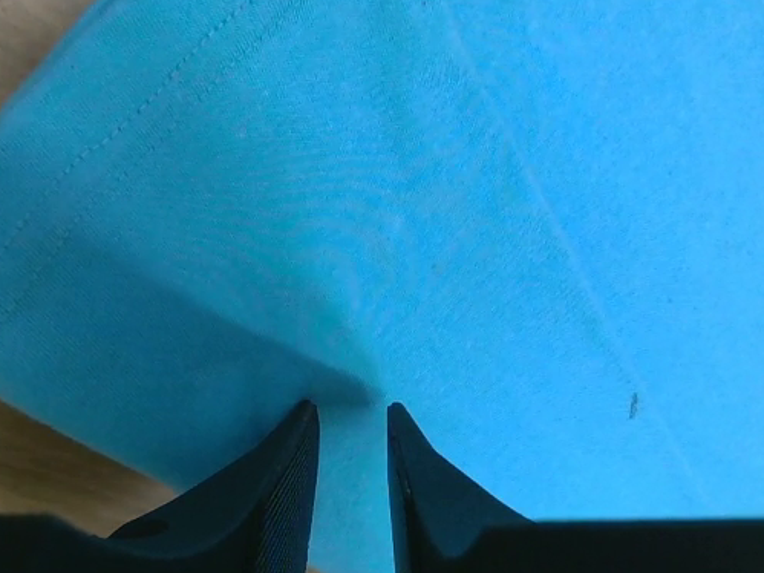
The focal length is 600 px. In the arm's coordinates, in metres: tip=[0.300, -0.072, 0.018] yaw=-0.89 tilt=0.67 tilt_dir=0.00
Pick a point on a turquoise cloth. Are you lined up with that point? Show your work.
Turquoise cloth: at (541, 209)
Spot straight below the gripper: (338, 408)
Error right in the picture ≈ 0.058 m
Error up in the picture ≈ 0.047 m
Picture right, in the arm's axes = (cos(yaw), sin(yaw)) = (cos(-0.89), sin(-0.89)) = (0.629, -0.777)
Picture up, in the arm's axes = (-sin(yaw), cos(yaw)) = (0.777, 0.629)
Move = error right · picture right + error up · picture up = 0.058 · (0.629, -0.777) + 0.047 · (0.777, 0.629) = (0.073, -0.016) m
New position = tip + move = (0.300, -0.072) + (0.073, -0.016) = (0.373, -0.088) m
Distance to move = √(0.073² + (-0.016)²) = 0.075 m
Lined up (within 0.02 m)? 0.075 ≥ 0.02, so no
